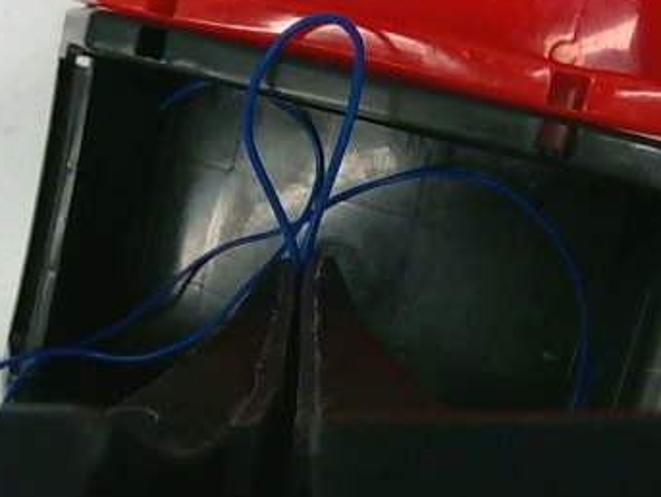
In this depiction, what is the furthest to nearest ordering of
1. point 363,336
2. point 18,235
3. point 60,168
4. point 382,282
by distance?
point 18,235 > point 382,282 > point 60,168 > point 363,336

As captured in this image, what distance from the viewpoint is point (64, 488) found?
0.107ft

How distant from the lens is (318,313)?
0.364 feet

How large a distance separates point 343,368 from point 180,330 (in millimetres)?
175

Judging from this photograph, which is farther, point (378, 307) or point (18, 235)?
point (18, 235)

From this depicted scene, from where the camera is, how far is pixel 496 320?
9.08 inches

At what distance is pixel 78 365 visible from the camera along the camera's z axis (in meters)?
0.241

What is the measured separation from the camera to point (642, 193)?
0.149m

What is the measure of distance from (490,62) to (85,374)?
16.3cm

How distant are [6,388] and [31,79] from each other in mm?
107

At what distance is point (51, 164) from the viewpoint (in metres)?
0.220

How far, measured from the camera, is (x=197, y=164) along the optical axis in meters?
0.248

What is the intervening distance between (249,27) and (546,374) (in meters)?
0.136

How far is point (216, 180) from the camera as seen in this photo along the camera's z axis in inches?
9.73

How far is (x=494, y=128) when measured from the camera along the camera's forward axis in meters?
0.149

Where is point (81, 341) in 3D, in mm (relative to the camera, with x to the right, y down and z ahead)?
(-78, 29, 241)

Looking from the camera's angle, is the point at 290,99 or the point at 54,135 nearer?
the point at 290,99

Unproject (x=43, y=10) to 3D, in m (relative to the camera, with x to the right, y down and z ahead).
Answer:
(-0.100, -0.082, 0.257)

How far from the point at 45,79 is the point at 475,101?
0.564 ft

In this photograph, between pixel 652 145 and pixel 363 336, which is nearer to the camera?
pixel 363 336

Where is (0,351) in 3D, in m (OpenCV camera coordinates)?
(-0.120, 0.037, 0.280)

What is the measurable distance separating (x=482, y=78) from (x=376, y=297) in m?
0.104

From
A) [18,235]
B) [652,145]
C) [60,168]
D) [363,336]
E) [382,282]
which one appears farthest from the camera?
[18,235]
